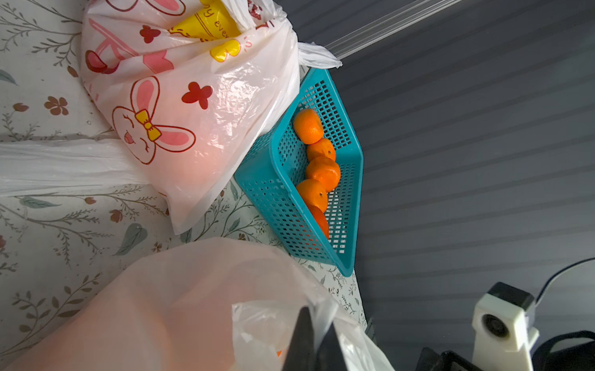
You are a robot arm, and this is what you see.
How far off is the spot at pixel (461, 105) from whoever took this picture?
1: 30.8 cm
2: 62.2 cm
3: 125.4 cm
2
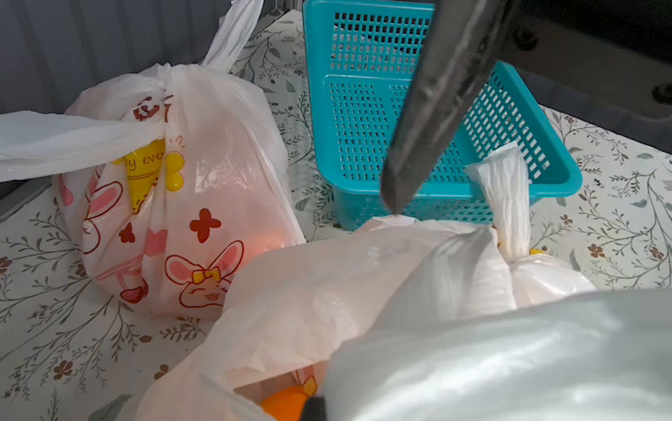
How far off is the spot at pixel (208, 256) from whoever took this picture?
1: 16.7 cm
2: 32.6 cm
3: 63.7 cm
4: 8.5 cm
2
